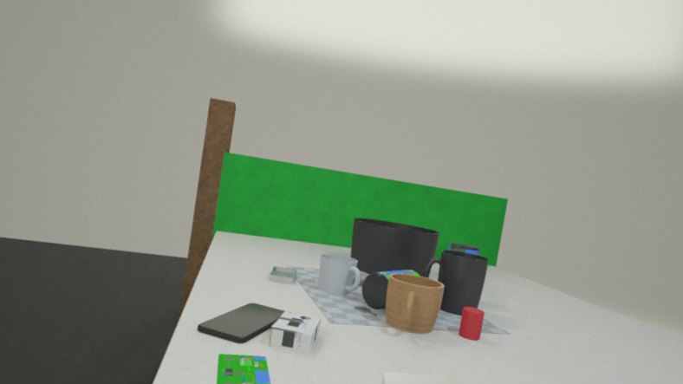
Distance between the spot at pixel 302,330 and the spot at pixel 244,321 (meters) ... 0.100
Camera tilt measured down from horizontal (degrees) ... 1
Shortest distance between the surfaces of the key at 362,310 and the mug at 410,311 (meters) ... 0.017
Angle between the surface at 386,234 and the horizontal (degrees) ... 88
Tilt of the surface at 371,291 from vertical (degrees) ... 0
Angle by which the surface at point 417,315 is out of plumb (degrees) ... 6
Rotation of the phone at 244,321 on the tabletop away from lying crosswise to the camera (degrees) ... 72
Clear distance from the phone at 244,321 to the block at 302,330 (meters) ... 0.012
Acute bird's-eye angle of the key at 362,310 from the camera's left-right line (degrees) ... 49
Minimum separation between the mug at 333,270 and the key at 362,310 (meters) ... 0.057
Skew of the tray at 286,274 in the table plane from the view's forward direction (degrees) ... 4
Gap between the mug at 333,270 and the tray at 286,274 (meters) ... 0.048
